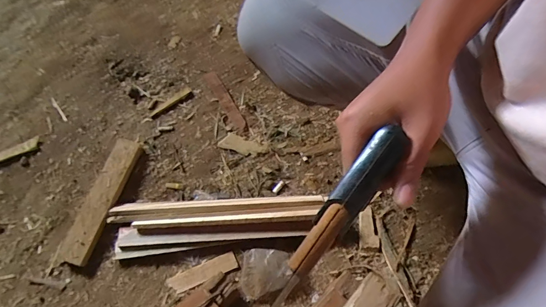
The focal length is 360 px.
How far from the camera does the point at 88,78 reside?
82.3 cm

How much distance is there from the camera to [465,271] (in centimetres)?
36.1

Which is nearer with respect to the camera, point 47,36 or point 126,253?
point 126,253

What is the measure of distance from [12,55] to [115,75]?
0.26 m

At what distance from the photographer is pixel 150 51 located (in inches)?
33.96

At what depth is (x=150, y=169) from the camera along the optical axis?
2.399 feet

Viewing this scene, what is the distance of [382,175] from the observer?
29.3cm

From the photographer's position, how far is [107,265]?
649 mm

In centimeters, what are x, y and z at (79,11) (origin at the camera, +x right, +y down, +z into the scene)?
(-48.9, -35.8, 90.3)

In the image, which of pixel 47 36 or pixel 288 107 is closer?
pixel 288 107

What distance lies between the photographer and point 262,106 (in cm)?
80.0

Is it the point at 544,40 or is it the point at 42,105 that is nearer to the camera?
the point at 544,40

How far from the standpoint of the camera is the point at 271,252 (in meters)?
0.65

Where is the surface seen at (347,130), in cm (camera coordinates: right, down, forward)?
(6.3, -2.0, 30.6)

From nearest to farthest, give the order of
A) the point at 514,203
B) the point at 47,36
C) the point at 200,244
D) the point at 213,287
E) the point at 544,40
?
1. the point at 544,40
2. the point at 514,203
3. the point at 213,287
4. the point at 200,244
5. the point at 47,36

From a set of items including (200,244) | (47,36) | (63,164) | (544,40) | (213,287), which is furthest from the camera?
(47,36)

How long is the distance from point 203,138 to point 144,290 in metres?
0.31

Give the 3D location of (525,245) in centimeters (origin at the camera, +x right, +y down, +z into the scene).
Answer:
(23.2, 8.4, 33.6)

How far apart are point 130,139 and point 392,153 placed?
24.22 inches

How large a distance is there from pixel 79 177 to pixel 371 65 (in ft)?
2.00

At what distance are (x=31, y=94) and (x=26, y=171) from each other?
18.9 cm

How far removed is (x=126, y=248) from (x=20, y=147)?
32.8cm

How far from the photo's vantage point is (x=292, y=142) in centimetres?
75.4
